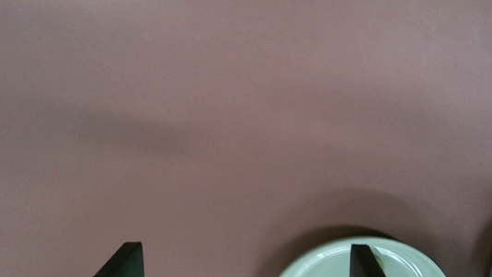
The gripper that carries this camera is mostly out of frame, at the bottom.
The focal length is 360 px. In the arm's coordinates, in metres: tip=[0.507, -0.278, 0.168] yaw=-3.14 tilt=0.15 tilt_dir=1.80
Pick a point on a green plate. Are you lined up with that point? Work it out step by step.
Green plate: pixel (413, 272)
Spot straight below the gripper: (251, 152)
Error right in the image ≈ 0.165 m
Error up in the image ≈ -0.135 m
Image right, in the arm's axes = (cos(yaw), sin(yaw)) = (cos(-3.14), sin(-3.14)) = (-1.000, -0.002)
Image up, in the arm's axes = (-sin(yaw), cos(yaw)) = (0.002, -1.000)
Move = error right × image right + error up × image up = 0.165 × (-1.000, -0.002) + (-0.135) × (0.002, -1.000) = (-0.165, 0.135) m
Target = tip + move = (0.507, -0.278) + (-0.165, 0.135) = (0.342, -0.143) m
Length of the move = √((-0.165)² + 0.135²) = 0.213 m
Lined up (within 0.02 m)? 0.213 ≥ 0.02, so no
